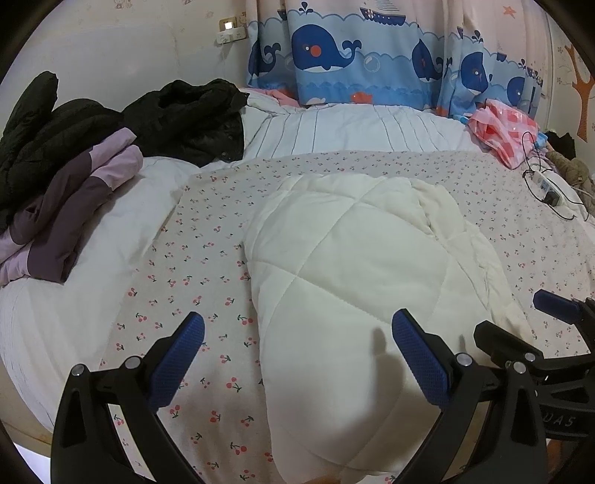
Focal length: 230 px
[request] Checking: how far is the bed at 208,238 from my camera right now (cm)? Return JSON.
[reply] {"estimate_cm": 39.3}
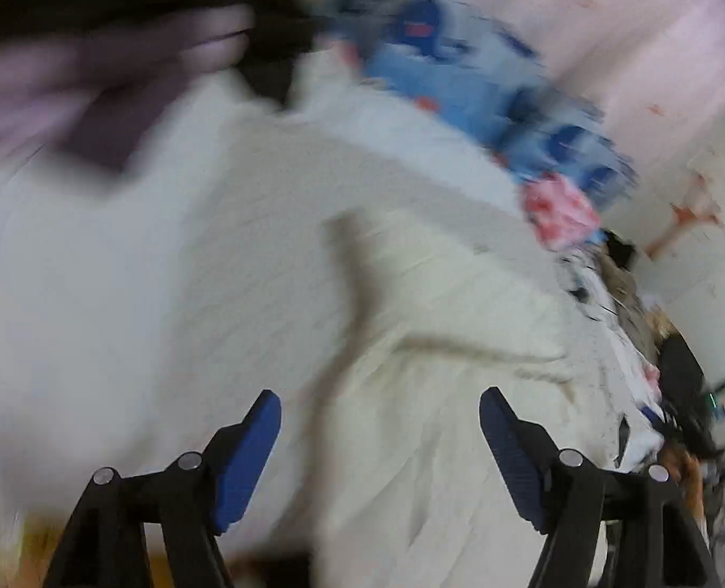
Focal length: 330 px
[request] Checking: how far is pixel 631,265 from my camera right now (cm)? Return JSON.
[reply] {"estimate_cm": 147.6}
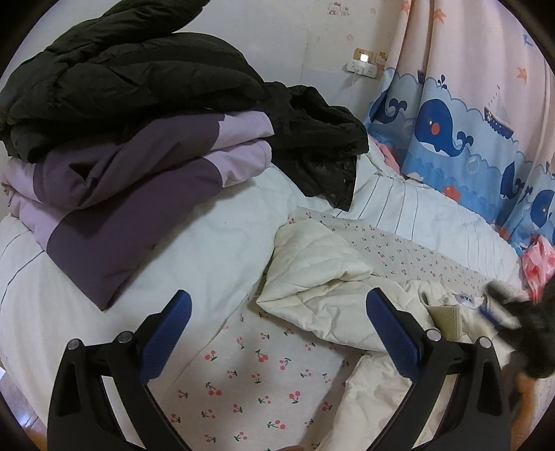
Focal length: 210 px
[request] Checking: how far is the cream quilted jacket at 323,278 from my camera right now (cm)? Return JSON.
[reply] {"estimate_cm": 25.6}
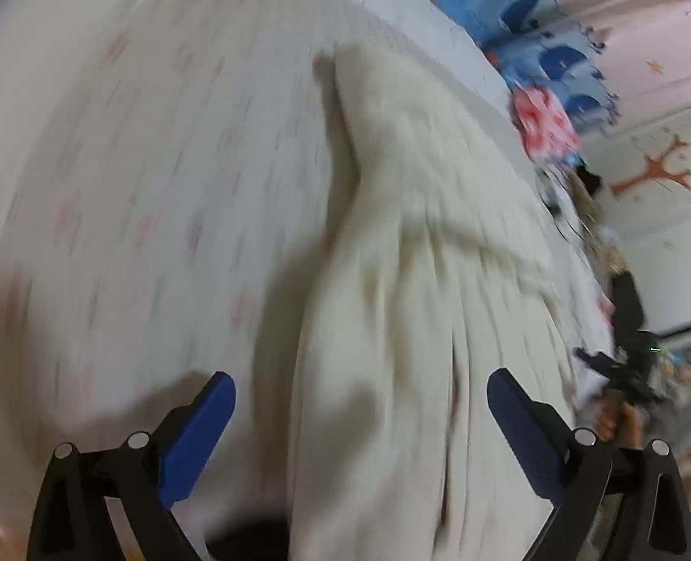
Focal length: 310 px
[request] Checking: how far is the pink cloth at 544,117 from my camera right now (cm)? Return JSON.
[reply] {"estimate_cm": 83.1}
